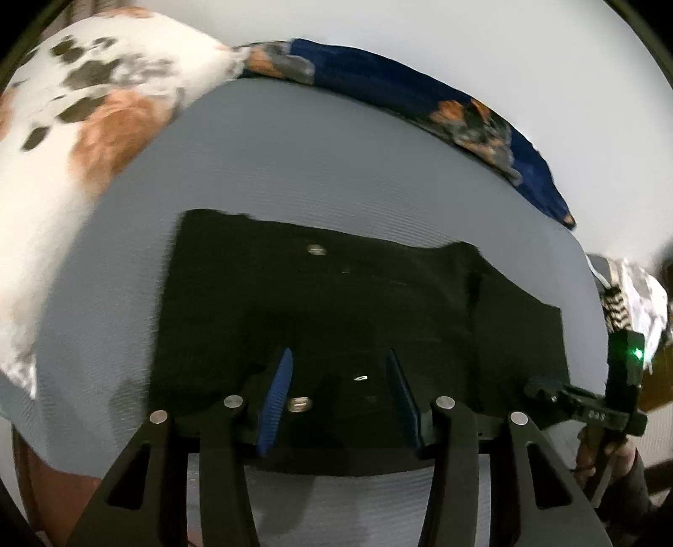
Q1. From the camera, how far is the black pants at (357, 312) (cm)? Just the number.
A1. 19.9

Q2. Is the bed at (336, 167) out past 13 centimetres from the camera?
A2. yes

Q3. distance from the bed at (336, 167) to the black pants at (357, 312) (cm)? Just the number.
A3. 20.4

